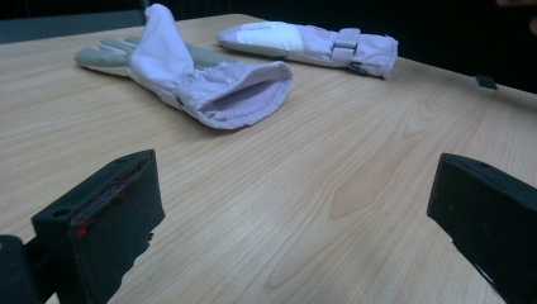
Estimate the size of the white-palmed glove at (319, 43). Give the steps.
Actual size ≈ 22.8 cm
Endpoints: (233, 26), (396, 59)
Apparent size = √((396 − 233)² + (59 − 26)²) = 166 px
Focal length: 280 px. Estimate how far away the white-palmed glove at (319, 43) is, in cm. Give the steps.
Depth = focal length × actual size / apparent size = 280 × 22.8 / 166 = 38.5 cm
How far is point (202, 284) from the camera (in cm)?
12.8
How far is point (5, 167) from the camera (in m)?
0.179
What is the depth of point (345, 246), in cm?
15.1
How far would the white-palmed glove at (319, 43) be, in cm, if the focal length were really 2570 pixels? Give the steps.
Depth = focal length × actual size / apparent size = 2570 × 22.8 / 166 = 353.0 cm
